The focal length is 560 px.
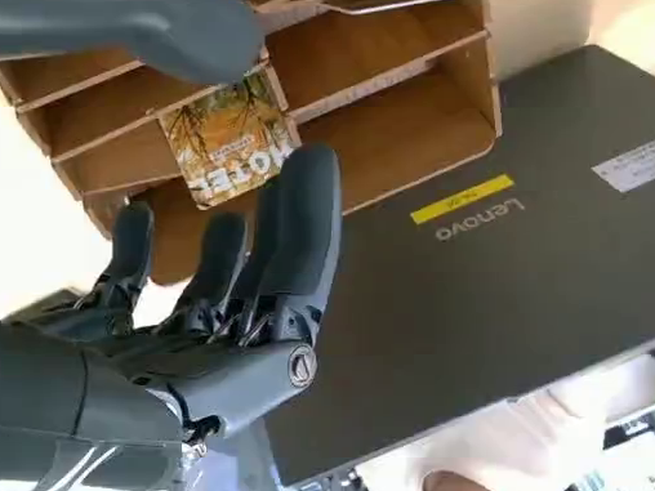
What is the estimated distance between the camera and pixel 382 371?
1.077ft

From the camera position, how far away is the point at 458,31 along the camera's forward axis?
262mm

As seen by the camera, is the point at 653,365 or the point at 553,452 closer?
the point at 553,452

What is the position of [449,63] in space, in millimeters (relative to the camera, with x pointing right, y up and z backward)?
(65, 99, -311)

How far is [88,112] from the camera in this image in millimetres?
239

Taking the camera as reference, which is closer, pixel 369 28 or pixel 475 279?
pixel 369 28

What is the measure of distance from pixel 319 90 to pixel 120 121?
0.091 meters

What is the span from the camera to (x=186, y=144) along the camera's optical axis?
10.27 inches

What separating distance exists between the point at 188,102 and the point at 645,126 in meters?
0.331

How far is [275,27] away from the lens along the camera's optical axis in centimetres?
27.7

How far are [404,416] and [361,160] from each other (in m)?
0.139

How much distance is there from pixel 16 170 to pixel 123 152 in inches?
5.76

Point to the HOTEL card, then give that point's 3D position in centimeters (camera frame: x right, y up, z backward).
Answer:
(232,154), at (-4.6, 4.4, -26.4)

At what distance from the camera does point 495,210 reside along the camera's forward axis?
39.2cm

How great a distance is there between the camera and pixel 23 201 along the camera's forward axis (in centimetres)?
38.0

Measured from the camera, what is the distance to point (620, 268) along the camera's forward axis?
0.340 meters

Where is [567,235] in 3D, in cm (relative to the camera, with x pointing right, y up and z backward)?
(14.7, 0.7, -36.4)

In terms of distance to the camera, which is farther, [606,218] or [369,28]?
[606,218]
